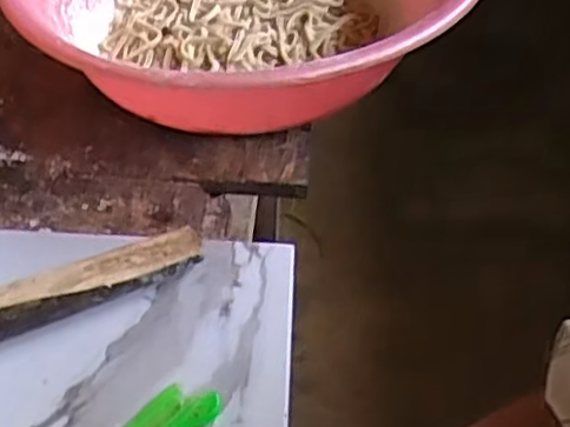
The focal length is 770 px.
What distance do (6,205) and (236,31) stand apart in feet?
0.874

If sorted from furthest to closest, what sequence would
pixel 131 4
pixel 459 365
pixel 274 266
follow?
1. pixel 459 365
2. pixel 131 4
3. pixel 274 266

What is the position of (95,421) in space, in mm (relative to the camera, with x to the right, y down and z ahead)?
(-122, 135, 486)

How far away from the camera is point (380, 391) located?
5.736 feet

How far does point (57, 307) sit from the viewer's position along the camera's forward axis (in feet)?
1.678

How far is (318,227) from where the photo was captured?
1751 mm

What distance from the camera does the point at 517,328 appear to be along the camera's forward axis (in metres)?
1.907

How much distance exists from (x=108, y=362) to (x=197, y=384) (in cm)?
6.4

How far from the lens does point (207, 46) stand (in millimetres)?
701

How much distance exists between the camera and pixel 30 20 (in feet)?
1.983

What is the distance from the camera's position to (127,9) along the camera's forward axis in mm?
772

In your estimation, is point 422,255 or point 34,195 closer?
point 34,195

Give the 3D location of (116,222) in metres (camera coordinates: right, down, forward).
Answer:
(-0.135, 0.007, 0.606)

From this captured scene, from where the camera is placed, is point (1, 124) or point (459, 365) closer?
point (1, 124)

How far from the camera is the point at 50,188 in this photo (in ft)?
2.059

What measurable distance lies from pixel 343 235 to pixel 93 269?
128.1 centimetres

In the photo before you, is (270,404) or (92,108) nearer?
(270,404)

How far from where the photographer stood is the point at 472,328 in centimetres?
184.3

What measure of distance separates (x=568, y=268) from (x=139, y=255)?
60.11 inches

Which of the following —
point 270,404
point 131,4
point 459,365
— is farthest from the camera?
point 459,365

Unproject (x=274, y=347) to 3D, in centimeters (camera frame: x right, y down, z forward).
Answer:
(-0.8, 9.1, 52.7)

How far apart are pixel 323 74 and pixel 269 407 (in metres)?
0.231

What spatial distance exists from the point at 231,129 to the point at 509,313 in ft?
4.671
